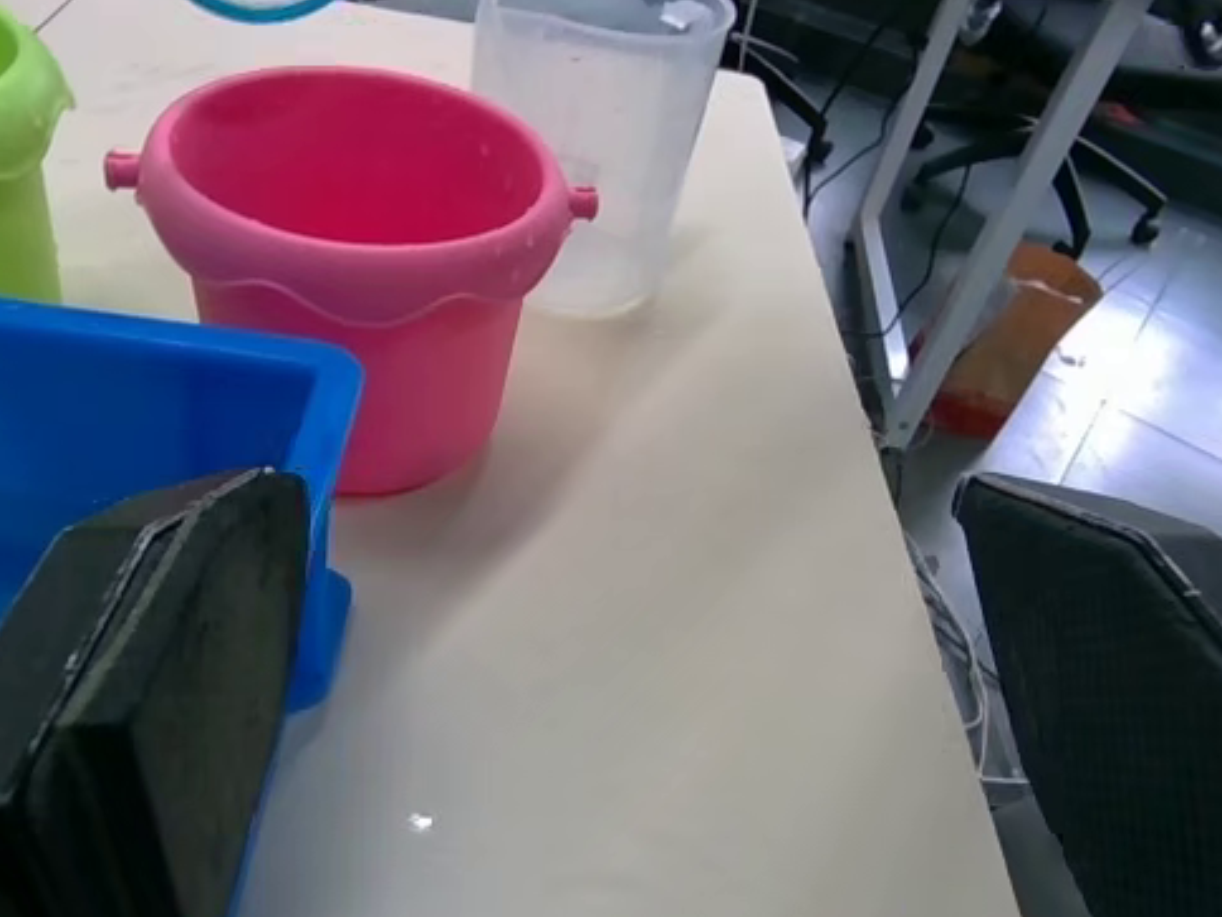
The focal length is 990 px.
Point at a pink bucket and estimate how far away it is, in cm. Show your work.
Position in the image: (367, 210)
Opposite edges: (252, 73), (502, 387)
Span in pixels = √((502 - 252)² + (387 - 73)²) = 401 px
Real span ≈ 11.5 cm
Distance = focal length · real span / span in pixels = 990 · 11.5 / 401 = 28.4 cm
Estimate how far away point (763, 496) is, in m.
0.34
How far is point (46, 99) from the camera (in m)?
0.26
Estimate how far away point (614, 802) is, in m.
0.24
